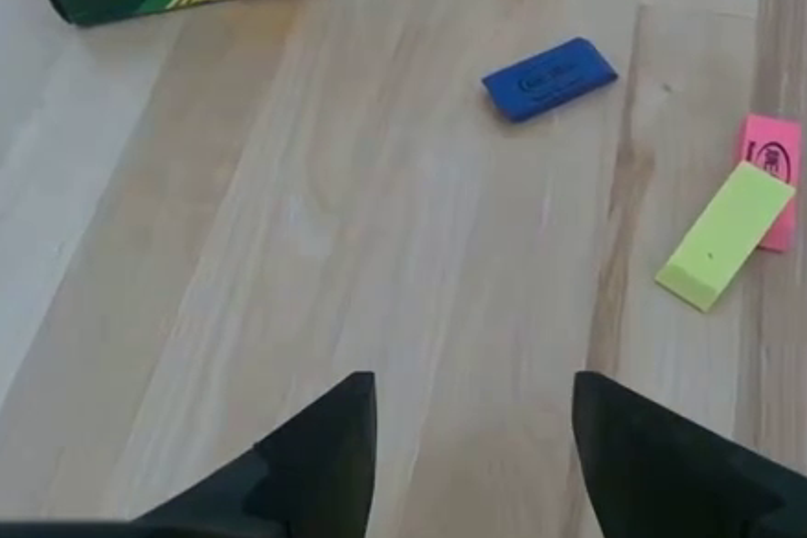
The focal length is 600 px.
the blue eraser near (563,72) distance from fingertips = 15.7 centimetres
